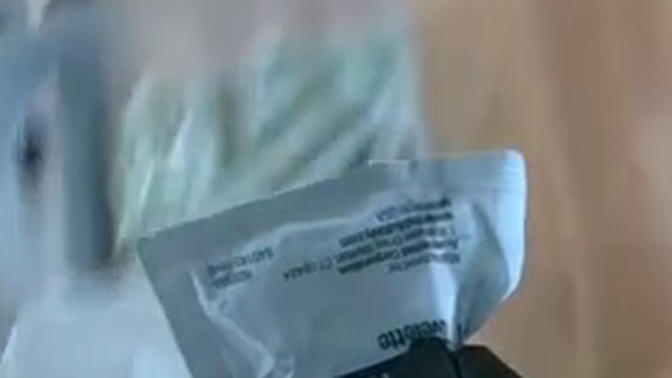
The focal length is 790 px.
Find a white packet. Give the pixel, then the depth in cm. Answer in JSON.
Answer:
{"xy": [338, 284], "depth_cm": 10.2}

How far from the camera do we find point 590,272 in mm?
332

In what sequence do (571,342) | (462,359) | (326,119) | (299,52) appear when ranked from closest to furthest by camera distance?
1. (462,359)
2. (571,342)
3. (326,119)
4. (299,52)

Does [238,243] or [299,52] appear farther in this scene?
[299,52]

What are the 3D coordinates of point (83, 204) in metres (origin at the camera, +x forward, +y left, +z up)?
(0.391, 0.121, -0.009)

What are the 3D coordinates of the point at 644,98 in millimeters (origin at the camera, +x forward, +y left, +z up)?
(341, -136, 40)

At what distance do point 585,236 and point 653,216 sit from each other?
0.030 metres

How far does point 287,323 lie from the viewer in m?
0.105

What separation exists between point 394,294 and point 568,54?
0.939ft

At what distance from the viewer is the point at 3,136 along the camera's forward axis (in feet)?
1.234

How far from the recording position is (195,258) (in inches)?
4.39

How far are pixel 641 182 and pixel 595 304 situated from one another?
56 millimetres

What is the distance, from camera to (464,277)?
0.101 meters

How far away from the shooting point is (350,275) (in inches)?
4.02

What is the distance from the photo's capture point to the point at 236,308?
0.354 ft

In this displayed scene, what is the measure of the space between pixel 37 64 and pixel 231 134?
10.1 centimetres

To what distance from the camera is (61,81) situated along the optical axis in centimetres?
40.3

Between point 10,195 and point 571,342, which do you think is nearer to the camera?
point 571,342
